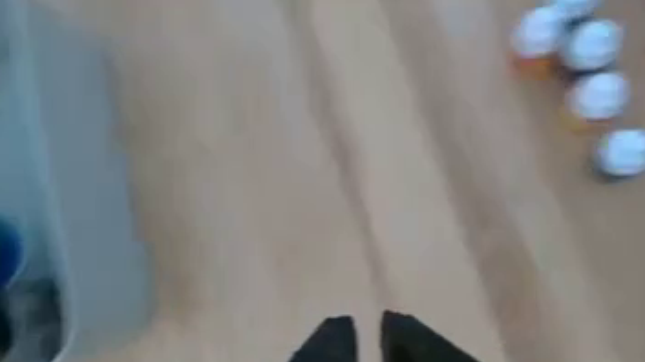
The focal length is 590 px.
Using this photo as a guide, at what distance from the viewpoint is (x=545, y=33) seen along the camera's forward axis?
9.95 inches

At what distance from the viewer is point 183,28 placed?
1.092ft

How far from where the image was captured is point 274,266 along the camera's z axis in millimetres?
303

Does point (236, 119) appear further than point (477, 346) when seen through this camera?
Yes

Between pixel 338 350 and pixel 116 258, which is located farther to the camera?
pixel 116 258

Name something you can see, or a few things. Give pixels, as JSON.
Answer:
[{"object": "shallow grey tray", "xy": [39, 147]}]

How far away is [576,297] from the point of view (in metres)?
0.270

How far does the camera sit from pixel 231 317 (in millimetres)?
305

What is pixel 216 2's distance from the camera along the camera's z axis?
330 mm

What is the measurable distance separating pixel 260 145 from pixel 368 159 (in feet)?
0.190

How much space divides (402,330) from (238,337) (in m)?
0.222

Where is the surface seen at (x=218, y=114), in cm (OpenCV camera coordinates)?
(-5.7, -3.5, 32.2)

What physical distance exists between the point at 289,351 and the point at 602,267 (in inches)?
6.05

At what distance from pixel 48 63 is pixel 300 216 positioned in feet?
0.459

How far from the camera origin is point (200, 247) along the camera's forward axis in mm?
314

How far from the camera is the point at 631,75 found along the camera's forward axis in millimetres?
277

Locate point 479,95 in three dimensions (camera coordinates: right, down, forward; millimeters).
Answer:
(75, -40, 292)

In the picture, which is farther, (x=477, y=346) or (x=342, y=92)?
(x=342, y=92)
